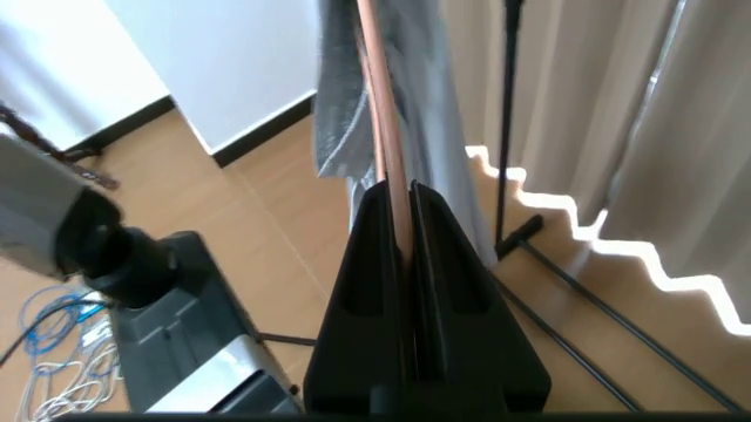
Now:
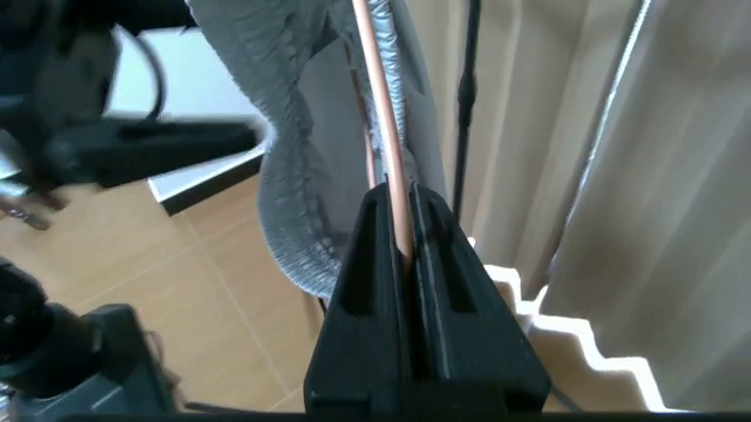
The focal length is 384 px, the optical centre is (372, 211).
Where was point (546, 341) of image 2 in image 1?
[606, 265]
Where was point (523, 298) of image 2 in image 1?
[581, 224]
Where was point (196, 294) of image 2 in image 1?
[253, 239]
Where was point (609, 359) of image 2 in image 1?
[678, 279]
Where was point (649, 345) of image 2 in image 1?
[723, 264]
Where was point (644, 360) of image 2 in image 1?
[718, 279]
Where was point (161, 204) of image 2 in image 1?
[212, 157]
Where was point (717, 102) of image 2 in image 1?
out of view
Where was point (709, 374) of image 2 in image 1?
out of view
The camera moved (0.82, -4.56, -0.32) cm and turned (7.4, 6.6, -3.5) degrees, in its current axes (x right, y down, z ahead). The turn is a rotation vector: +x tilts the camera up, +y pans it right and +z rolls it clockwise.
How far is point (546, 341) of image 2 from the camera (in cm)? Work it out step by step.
Match in image 1: (606, 265)
Lens distortion: small
Corrected for the turn = (606, 265) rotated by (-7.4, -6.6, 3.5) degrees = (550, 325)
Shift in y = 325 - 341 = -16 px
Pixels from centre = 325 - 211 = 114 px
Depth = (focal length × move down - pixels from centre × move ahead) / shift = (384 × (-4.56) - 114 × (-0.32)) / (-16) = (-1751.04 - (-36.48)) / (-16) = -1714.56 / (-16) = 107.2 cm
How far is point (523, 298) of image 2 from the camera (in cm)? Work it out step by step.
Match in image 1: (581, 224)
Lens distortion: small
Corrected for the turn = (581, 224) rotated by (-7.4, -6.6, 3.5) degrees = (527, 283)
Shift in y = 283 - 298 = -15 px
Pixels from centre = 283 - 211 = 72 px
Depth = (focal length × move down - pixels from centre × move ahead) / shift = (384 × (-4.56) - 72 × (-0.32)) / (-15) = (-1751.04 - (-23.04)) / (-15) = -1728 / (-15) = 115.2 cm
